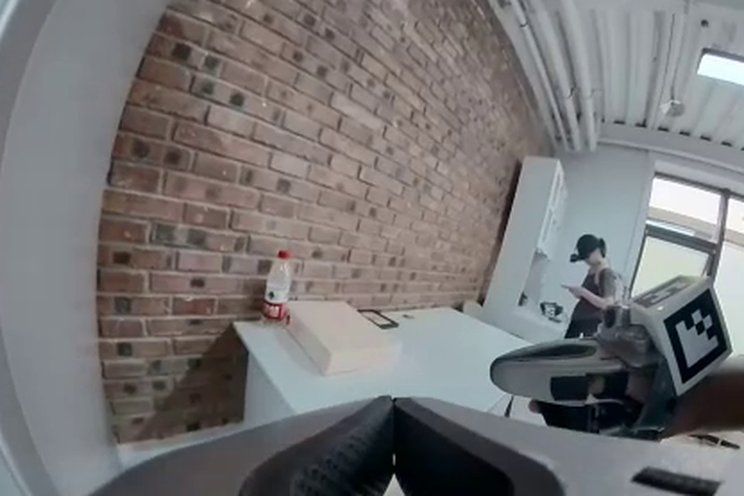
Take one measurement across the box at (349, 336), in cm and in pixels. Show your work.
Real span ~ 28.8 cm
Opposite edges: (296, 339), (394, 335)
Apparent span = sqrt((394 - 296)**2 + (339 - 335)**2) = 98 px
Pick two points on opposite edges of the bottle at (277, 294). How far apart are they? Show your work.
Real span ~ 20.1 cm
Opposite edges: (274, 321), (282, 251)
Apparent span = sqrt((282 - 274)**2 + (321 - 251)**2) = 70 px
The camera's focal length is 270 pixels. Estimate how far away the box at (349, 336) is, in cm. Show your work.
Distance = focal length * real span / apparent span = 270 * 28.8 / 98 = 79.3 cm
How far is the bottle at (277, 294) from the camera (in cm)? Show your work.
Distance = focal length * real span / apparent span = 270 * 20.1 / 70 = 77.5 cm
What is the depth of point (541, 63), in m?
1.518
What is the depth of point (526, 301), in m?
2.457
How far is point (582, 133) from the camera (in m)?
2.274
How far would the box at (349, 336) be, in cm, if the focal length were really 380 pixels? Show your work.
Distance = focal length * real span / apparent span = 380 * 28.8 / 98 = 111.7 cm
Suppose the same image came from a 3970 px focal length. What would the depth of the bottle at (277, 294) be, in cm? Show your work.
Distance = focal length * real span / apparent span = 3970 * 20.1 / 70 = 1140.0 cm
